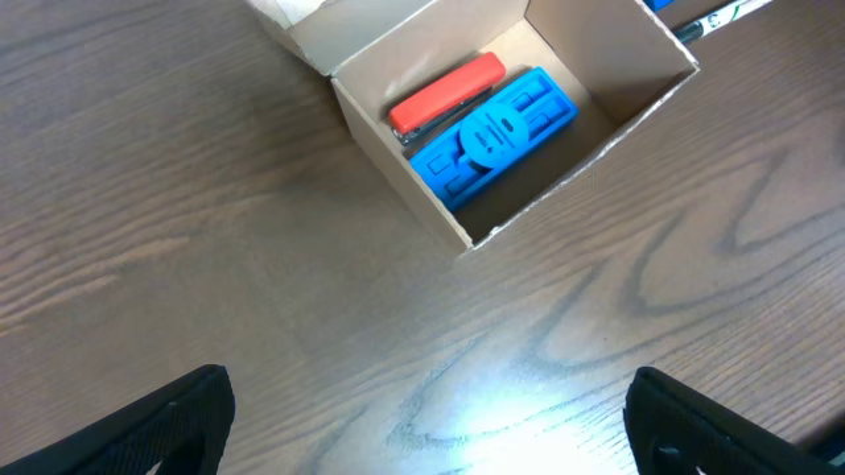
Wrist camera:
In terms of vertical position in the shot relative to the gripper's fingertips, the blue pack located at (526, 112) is further up.
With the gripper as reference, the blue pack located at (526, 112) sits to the right.
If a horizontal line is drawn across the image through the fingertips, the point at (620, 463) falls below it.
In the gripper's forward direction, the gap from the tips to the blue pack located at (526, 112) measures 28.1cm.
